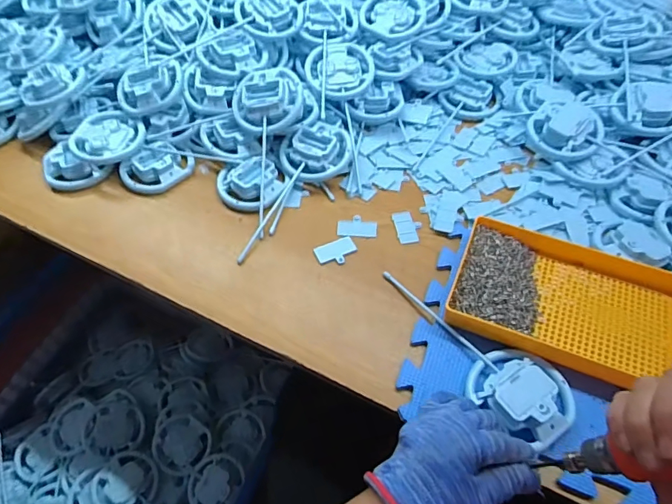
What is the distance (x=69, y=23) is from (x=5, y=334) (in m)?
0.67

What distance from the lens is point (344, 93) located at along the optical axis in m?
0.73

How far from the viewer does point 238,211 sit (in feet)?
2.14

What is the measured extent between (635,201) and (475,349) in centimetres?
35.3

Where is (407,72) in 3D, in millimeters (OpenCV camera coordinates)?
(115, -289, 754)

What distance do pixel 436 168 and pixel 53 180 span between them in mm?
566

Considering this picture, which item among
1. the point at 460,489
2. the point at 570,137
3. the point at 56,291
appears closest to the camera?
the point at 460,489

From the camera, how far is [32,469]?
2.967ft

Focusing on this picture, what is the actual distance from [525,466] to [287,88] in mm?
552

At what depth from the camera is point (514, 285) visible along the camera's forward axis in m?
0.56

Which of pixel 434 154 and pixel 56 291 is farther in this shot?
pixel 56 291

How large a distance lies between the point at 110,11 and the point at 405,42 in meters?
0.49

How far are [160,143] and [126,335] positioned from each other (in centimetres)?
69.4

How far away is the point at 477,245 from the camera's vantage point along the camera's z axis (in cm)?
57.8

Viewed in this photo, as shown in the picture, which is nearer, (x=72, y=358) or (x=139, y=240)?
(x=139, y=240)

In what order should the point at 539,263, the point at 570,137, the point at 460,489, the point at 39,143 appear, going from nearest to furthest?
the point at 460,489 < the point at 539,263 < the point at 570,137 < the point at 39,143

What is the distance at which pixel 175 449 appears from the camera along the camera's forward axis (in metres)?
0.88

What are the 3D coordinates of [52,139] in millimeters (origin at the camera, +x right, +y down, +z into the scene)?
(-443, -177, 732)

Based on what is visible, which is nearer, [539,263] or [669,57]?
[539,263]

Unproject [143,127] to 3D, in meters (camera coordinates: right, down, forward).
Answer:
(-0.293, -0.190, 0.713)

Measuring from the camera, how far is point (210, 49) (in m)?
0.71

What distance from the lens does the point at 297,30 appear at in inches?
29.54

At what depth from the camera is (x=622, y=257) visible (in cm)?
59.0
